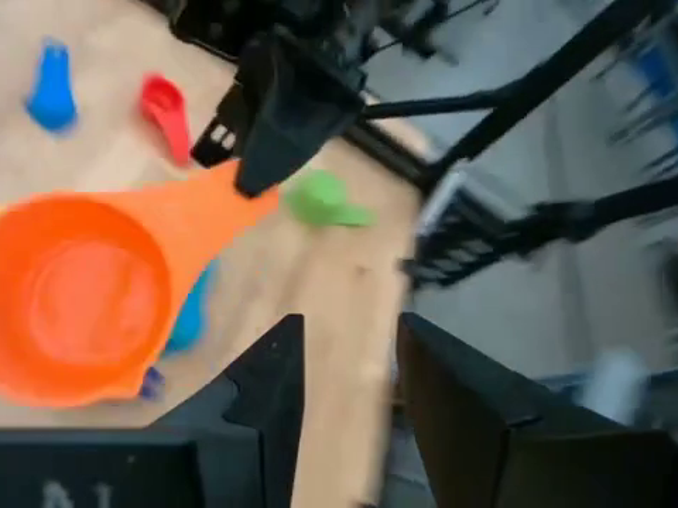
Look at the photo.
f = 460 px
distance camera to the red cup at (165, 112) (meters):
0.61
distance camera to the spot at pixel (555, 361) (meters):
2.36
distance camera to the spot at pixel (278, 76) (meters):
0.22
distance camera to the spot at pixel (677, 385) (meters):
1.13
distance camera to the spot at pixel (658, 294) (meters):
3.46
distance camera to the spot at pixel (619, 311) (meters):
3.02
